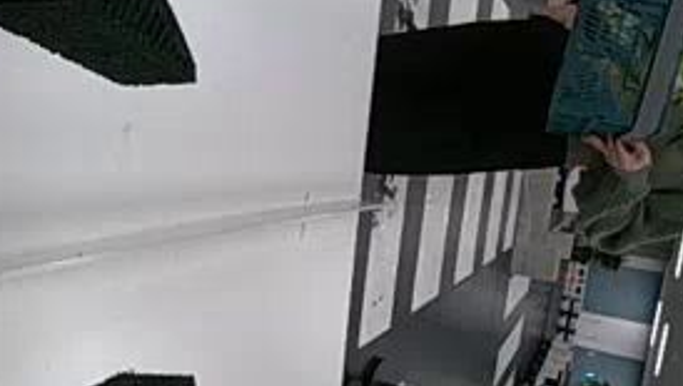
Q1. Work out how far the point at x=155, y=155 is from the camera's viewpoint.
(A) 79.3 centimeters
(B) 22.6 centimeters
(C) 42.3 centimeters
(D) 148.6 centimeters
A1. (C)

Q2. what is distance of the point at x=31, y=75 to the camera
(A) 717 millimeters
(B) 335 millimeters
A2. (B)

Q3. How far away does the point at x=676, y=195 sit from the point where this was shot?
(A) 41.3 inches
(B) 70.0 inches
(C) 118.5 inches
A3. (A)

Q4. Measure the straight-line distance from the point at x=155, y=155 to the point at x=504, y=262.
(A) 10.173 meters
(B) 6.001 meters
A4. (B)

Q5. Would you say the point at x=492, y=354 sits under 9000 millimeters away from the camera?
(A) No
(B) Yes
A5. (B)

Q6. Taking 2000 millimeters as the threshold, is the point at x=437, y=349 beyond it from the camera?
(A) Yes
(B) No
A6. (A)

